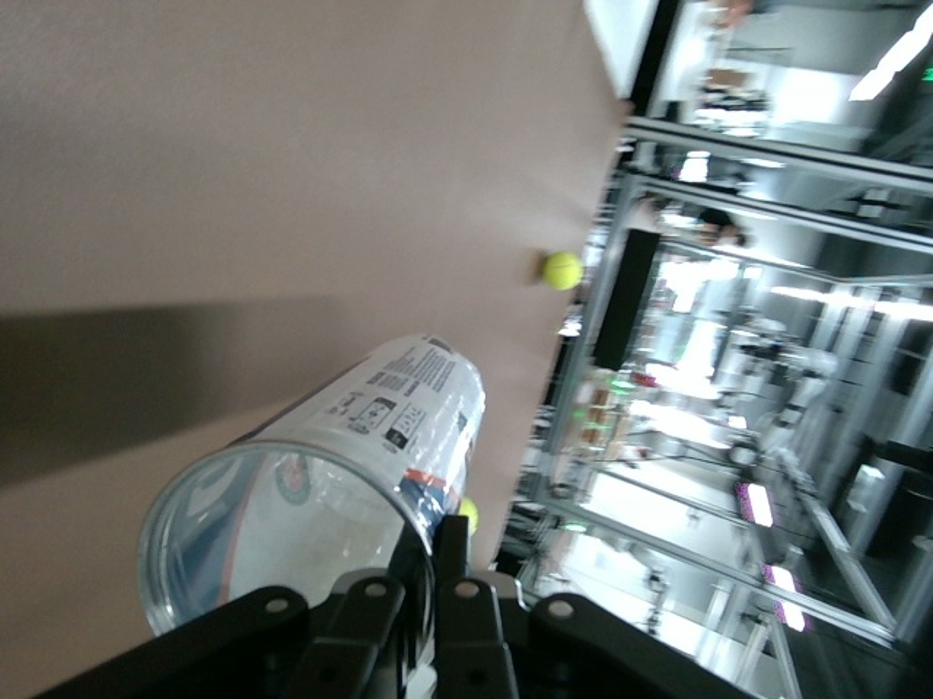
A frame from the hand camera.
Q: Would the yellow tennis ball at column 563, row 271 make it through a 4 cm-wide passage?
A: Nope.
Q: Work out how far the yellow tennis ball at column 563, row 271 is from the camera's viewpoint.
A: About 98 cm.
